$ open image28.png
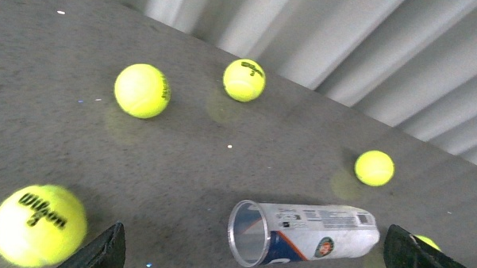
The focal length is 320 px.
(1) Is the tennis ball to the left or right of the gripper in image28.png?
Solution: left
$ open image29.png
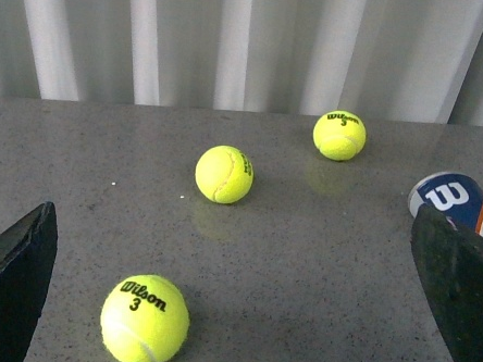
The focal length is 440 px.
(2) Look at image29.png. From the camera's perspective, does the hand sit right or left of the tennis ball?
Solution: right
